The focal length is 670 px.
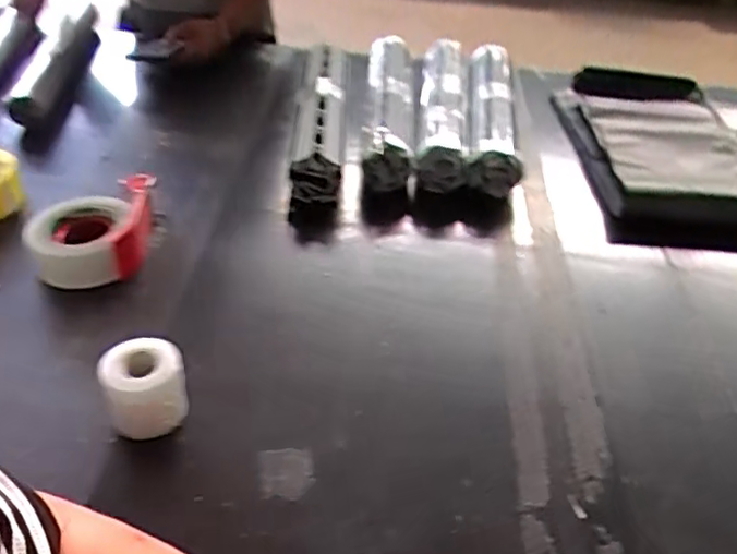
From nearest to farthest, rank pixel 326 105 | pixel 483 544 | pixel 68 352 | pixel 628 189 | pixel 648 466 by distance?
pixel 483 544
pixel 648 466
pixel 68 352
pixel 628 189
pixel 326 105

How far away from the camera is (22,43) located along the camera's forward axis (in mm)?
1097

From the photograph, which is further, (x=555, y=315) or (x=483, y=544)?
(x=555, y=315)

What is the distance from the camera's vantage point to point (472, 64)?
3.975 ft

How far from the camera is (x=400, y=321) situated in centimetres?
71.8

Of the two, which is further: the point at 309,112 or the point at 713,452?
the point at 309,112

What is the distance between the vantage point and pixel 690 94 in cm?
121.0

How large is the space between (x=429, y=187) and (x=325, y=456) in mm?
485

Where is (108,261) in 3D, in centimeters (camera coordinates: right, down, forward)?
(-28.4, -1.7, 73.0)

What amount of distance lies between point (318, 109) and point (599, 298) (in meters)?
0.508

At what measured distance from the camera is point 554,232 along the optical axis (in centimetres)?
91.0

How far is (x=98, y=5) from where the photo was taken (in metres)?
1.381

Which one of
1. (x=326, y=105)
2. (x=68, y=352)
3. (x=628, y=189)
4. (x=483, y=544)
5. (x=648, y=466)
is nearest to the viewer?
(x=483, y=544)

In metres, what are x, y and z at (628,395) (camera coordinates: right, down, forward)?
(0.254, 0.116, 0.654)

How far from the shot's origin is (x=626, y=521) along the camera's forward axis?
0.561m

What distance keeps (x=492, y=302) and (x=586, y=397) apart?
154 millimetres

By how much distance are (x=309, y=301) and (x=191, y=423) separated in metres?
0.199

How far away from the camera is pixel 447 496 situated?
0.581 meters

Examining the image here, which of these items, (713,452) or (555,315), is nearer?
(713,452)

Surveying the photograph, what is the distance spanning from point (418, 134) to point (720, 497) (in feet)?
2.267

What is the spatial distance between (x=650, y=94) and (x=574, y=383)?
0.774 meters

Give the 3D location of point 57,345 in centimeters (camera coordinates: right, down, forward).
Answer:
(-32.2, 7.0, 69.1)

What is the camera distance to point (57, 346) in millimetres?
689
